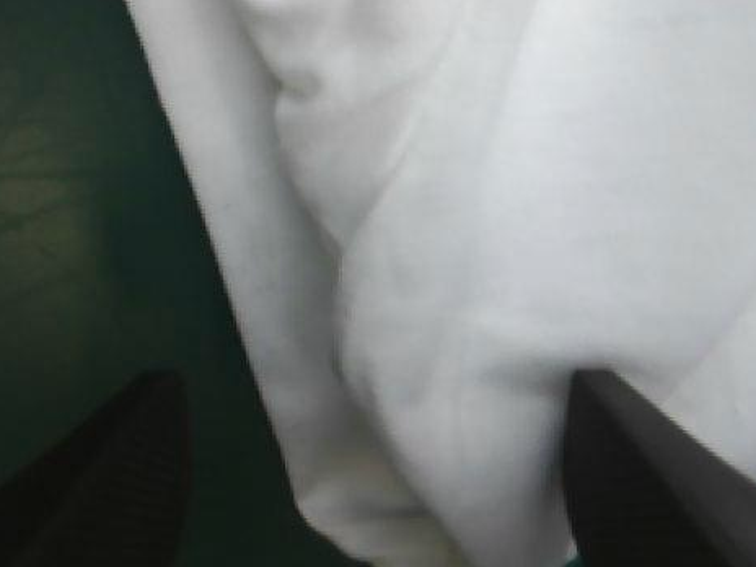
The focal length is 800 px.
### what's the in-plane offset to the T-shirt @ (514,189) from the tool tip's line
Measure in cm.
right: 1.8 cm, then up: 3.5 cm

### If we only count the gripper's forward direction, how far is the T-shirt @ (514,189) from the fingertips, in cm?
approx. 0.7 cm

